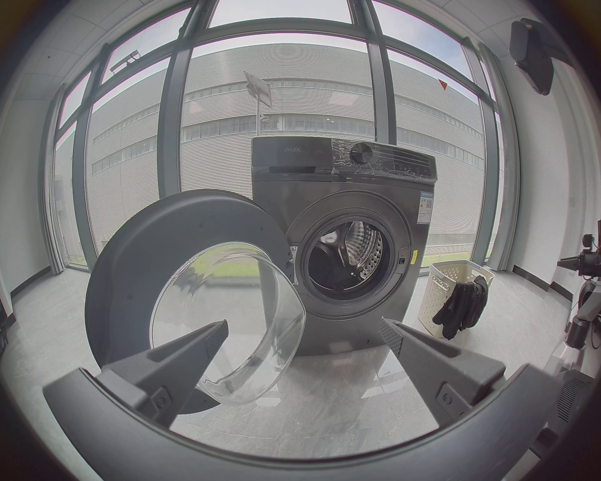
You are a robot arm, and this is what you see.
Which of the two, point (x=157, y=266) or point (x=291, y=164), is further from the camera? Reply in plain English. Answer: The more distant is point (x=291, y=164).
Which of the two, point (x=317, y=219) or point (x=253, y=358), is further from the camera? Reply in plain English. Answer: The more distant is point (x=317, y=219).
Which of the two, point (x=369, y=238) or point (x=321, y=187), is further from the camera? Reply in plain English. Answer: The more distant is point (x=369, y=238).
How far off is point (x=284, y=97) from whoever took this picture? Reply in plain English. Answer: Approximately 34.6 inches.
